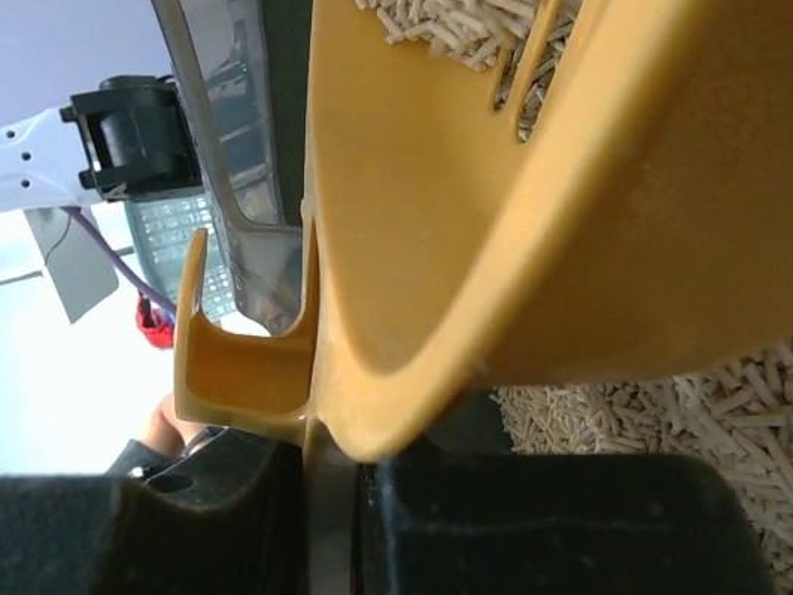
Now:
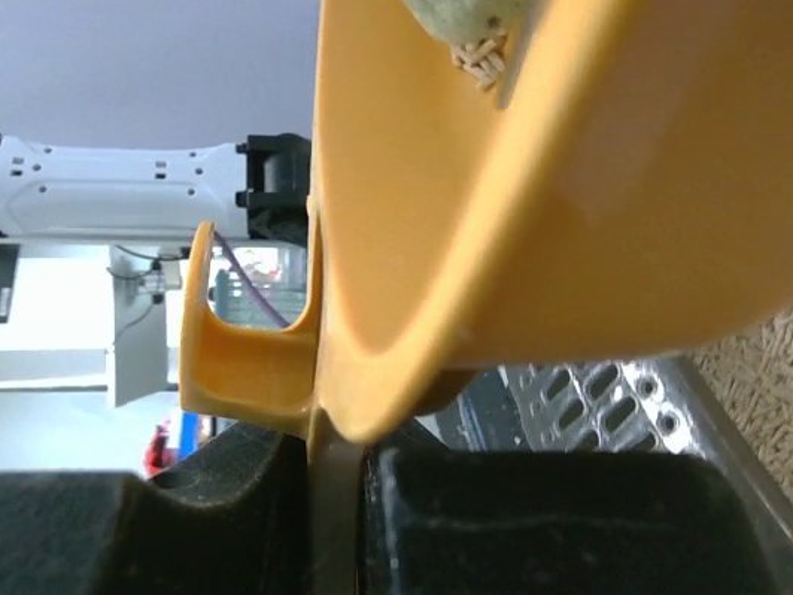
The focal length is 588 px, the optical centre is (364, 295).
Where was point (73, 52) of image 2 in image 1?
out of view
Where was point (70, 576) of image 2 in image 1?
on the gripper
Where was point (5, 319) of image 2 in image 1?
out of view
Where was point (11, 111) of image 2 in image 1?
out of view
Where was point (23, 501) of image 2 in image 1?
on the gripper
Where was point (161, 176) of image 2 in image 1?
out of view
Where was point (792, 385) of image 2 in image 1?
hidden
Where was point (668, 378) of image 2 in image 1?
hidden
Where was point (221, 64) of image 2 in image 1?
out of view
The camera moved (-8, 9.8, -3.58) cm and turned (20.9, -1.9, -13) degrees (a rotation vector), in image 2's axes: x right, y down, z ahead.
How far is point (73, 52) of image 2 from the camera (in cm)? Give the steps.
Same point in image 1: out of view, so can't triangulate
Depth by eye: about 67.8 cm
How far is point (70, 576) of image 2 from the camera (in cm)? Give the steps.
Same point in image 1: it moves with the camera, so can't triangulate
Depth by eye: about 3.2 cm
